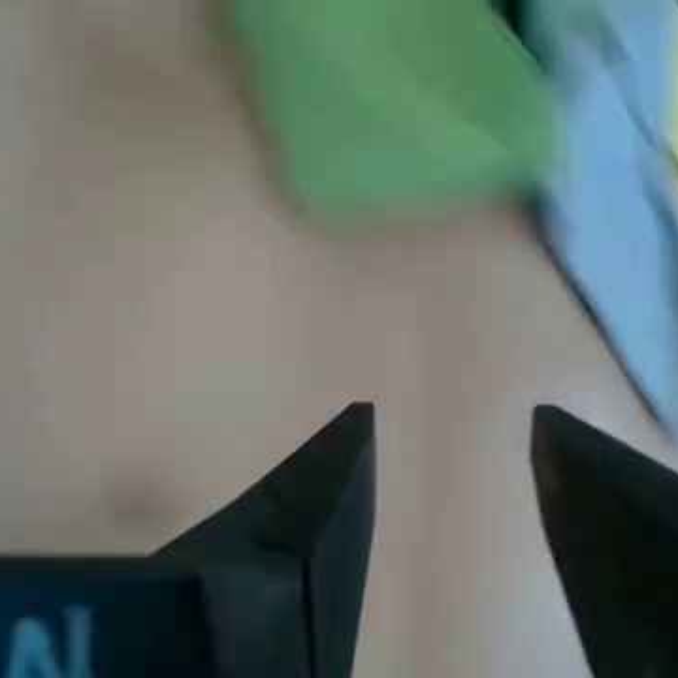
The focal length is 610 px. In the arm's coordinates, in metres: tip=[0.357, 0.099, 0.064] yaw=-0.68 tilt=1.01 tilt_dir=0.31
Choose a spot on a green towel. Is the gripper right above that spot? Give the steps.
Green towel: pixel (405, 102)
Going straight down, the gripper lands at: (246, 499)
Error right in the picture ≈ 0.049 m
Error up in the picture ≈ 0.163 m
Picture right, in the arm's axes = (cos(yaw), sin(yaw)) = (cos(-0.68), sin(-0.68)) = (0.778, -0.629)
Picture up, in the arm's axes = (-sin(yaw), cos(yaw)) = (0.629, 0.778)
Move = error right × picture right + error up × picture up = 0.049 × (0.778, -0.629) + 0.163 × (0.629, 0.778) = (0.141, 0.096) m
Target = tip + move = (0.357, 0.099) + (0.141, 0.096) = (0.498, 0.195) m
Distance to move = √(0.141² + 0.096²) = 0.171 m
Lined up (within 0.02 m)? 0.171 ≥ 0.02, so no
